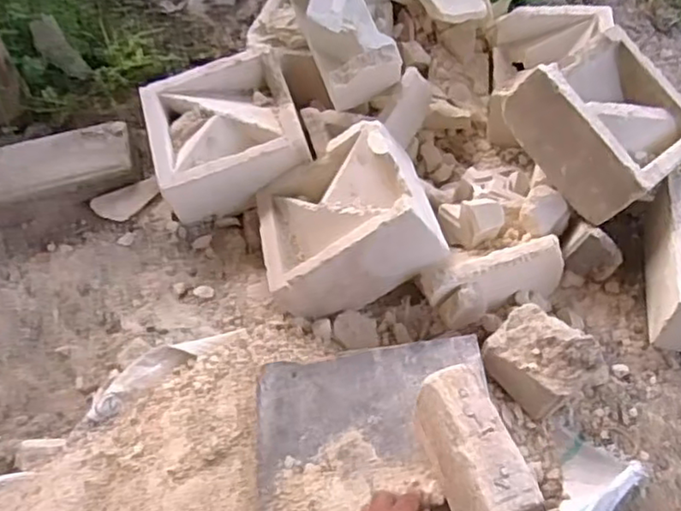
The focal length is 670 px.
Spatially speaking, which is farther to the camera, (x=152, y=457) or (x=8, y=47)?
(x=8, y=47)

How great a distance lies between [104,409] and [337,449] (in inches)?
11.02

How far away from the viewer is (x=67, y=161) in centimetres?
99.3

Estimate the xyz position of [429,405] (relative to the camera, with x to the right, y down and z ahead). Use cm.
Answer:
(8.0, 13.4, 58.8)

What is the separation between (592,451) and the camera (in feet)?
2.293

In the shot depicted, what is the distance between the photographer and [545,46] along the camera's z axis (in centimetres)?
105.9

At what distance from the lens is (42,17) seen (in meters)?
1.117

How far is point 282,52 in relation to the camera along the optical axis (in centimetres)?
100.7

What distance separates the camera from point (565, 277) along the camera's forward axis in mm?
847

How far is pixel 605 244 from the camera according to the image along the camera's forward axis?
802mm

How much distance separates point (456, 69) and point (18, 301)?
73.6 centimetres

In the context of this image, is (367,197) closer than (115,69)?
Yes

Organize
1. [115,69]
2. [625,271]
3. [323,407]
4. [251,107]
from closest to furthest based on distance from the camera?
[323,407] → [625,271] → [251,107] → [115,69]

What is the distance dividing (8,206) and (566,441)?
2.634 feet

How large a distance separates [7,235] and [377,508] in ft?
2.261

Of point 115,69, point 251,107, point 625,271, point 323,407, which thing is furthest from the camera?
point 115,69

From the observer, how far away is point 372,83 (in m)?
0.895

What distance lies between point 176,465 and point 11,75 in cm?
71.4

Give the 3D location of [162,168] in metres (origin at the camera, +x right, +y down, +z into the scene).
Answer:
(-0.235, -0.115, 0.907)

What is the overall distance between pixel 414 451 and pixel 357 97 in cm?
48.1

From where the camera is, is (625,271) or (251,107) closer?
(625,271)

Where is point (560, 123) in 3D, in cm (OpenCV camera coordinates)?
(26.9, -16.2, 79.8)

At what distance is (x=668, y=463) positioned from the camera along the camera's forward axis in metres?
0.701
